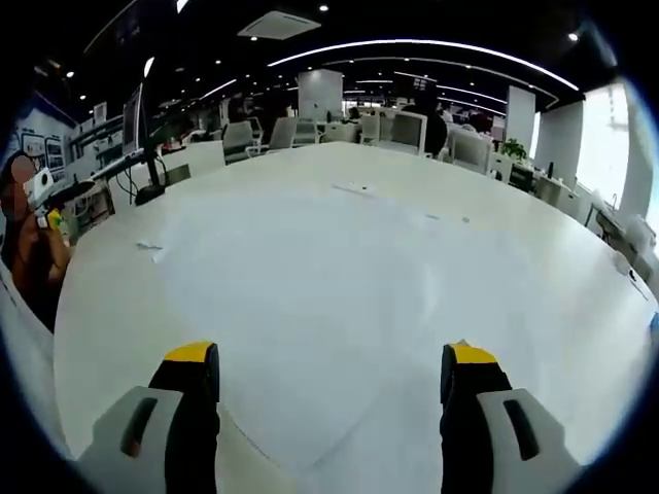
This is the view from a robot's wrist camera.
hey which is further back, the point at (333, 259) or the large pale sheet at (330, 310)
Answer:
the point at (333, 259)
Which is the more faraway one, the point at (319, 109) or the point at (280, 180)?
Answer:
the point at (319, 109)
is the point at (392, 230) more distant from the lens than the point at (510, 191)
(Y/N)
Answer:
N
